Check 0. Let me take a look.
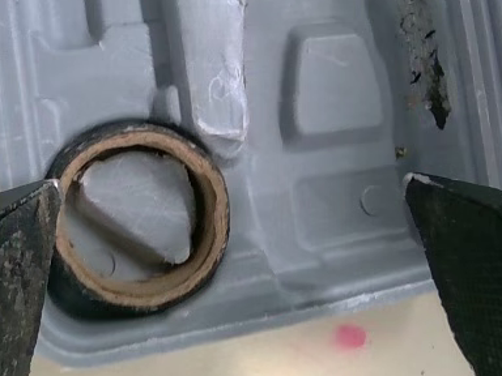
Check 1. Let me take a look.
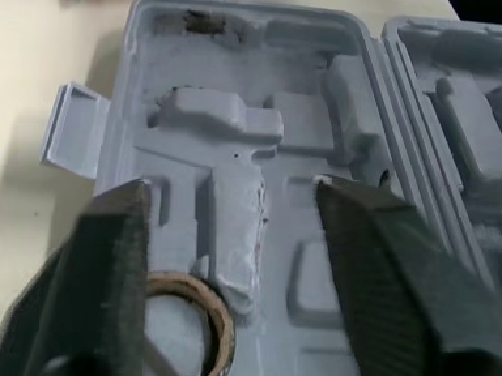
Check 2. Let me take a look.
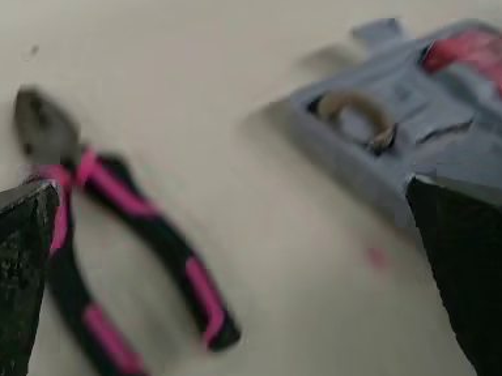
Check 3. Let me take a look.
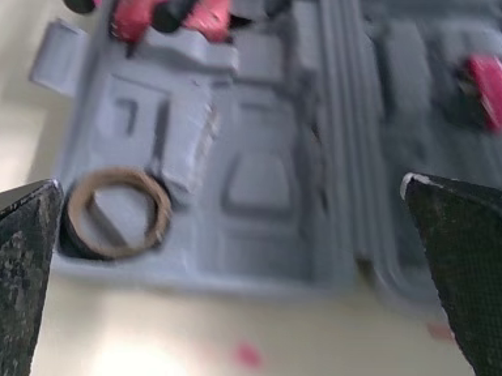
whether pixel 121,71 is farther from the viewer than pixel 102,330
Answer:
yep
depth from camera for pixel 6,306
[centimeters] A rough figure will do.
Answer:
~7 cm
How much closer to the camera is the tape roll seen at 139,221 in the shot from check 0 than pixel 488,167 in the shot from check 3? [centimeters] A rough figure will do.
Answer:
12 cm
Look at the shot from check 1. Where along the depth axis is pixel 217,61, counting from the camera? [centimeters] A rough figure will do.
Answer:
~25 cm
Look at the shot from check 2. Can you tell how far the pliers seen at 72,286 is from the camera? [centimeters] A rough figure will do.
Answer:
~17 cm
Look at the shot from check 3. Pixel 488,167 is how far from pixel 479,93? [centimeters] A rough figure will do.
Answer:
~4 cm
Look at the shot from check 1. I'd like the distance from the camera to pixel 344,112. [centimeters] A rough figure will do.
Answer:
~23 cm
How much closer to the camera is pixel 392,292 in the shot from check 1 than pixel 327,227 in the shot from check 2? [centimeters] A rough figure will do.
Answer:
16 cm
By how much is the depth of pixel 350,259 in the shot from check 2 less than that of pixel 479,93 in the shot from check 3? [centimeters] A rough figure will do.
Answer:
3 cm
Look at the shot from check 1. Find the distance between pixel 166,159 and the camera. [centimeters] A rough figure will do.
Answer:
~21 cm
